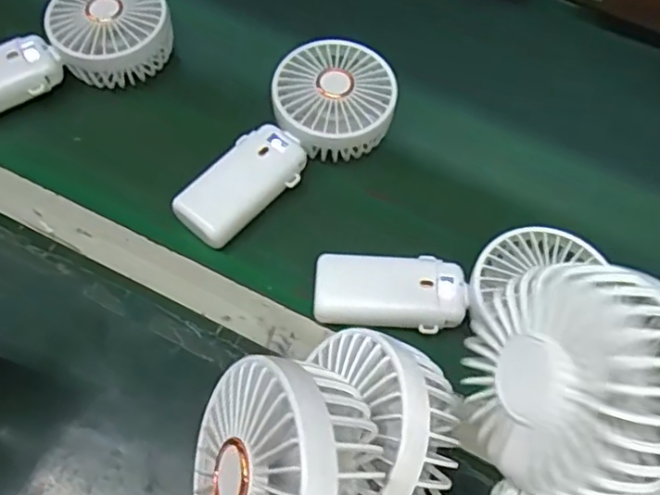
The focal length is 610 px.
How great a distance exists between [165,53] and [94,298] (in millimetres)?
209

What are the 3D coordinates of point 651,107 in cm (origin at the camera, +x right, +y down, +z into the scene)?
(27.3, -11.8, 52.7)

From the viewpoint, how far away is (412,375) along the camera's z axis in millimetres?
245

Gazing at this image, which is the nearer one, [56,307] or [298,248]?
[56,307]

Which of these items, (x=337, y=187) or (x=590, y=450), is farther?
(x=337, y=187)

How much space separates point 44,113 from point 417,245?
29.6cm

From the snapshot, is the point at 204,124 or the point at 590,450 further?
the point at 204,124

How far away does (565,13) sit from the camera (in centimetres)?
56.9

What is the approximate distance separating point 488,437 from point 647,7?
462 millimetres

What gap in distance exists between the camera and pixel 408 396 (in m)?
0.238

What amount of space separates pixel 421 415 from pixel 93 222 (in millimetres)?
269

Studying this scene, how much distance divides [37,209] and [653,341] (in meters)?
0.374

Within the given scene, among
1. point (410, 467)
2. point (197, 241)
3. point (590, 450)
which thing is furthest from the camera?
point (197, 241)

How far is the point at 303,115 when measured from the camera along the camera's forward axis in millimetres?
429

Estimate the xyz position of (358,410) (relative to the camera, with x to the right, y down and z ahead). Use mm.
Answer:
(11, 61, 228)

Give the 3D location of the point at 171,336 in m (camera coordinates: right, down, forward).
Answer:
(-0.096, 0.054, 0.366)

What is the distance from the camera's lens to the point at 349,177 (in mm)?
445

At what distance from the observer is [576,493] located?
20.6 cm

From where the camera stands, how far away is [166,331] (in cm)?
36.8

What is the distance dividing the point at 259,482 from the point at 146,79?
357mm

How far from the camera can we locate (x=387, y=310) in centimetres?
37.6

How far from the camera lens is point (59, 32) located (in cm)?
44.8

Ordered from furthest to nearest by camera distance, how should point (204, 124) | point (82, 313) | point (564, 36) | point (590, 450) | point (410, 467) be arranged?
point (564, 36) → point (204, 124) → point (82, 313) → point (410, 467) → point (590, 450)
